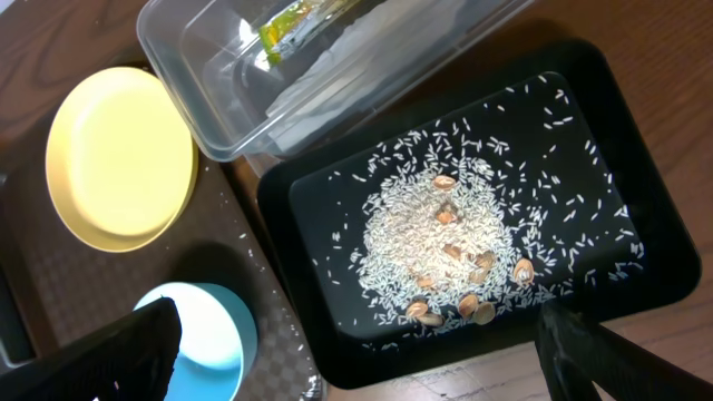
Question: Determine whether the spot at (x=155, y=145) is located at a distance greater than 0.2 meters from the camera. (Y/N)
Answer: Y

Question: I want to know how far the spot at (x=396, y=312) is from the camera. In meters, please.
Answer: Somewhere near 0.304 meters.

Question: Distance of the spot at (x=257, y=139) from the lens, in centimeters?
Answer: Roughly 24.4 centimeters.

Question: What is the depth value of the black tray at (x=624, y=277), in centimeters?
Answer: 25.9 centimeters, roughly.

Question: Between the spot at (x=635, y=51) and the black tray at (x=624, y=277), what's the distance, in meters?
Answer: About 0.165 meters apart.

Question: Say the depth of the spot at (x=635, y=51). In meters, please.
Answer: Looks like 0.261 meters.

